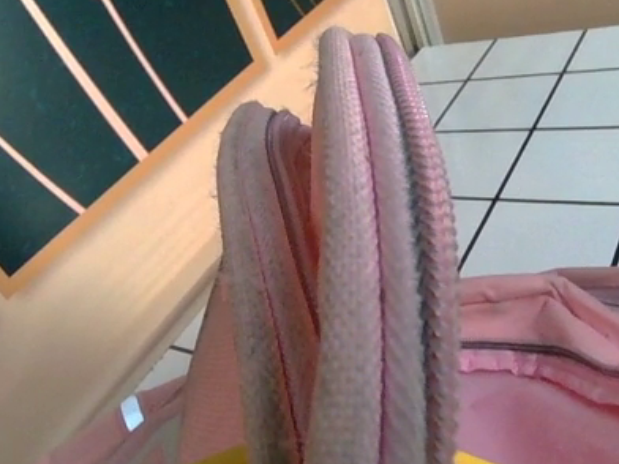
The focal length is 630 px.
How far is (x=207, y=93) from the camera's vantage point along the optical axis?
1.867ft

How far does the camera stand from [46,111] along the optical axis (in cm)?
45.3

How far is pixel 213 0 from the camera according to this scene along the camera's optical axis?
0.57 m

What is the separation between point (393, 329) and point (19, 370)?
0.45 metres

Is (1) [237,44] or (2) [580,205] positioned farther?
(1) [237,44]

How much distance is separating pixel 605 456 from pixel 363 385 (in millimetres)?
259

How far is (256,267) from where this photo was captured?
0.226 feet

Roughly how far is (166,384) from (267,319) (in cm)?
37.6

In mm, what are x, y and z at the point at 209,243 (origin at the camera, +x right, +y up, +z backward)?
(-91, -11, -575)

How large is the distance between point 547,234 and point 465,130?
18.0 cm

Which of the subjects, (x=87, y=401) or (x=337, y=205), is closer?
(x=337, y=205)

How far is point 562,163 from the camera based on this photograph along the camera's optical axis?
492mm

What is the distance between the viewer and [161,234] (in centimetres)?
53.5

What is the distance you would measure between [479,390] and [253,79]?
0.40 m

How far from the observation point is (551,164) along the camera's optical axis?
498 mm

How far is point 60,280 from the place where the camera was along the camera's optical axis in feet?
1.53

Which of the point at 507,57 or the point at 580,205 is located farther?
the point at 507,57

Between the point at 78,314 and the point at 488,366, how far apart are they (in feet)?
1.02

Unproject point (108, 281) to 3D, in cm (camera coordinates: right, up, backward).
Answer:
(-15.9, -4.0, -49.8)

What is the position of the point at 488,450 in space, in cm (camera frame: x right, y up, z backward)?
(8.5, -10.4, -29.2)

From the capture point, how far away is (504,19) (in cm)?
75.4

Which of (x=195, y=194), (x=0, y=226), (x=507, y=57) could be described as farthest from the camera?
(x=507, y=57)

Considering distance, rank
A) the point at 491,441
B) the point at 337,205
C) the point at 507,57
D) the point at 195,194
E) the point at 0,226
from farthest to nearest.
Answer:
the point at 507,57
the point at 195,194
the point at 0,226
the point at 491,441
the point at 337,205
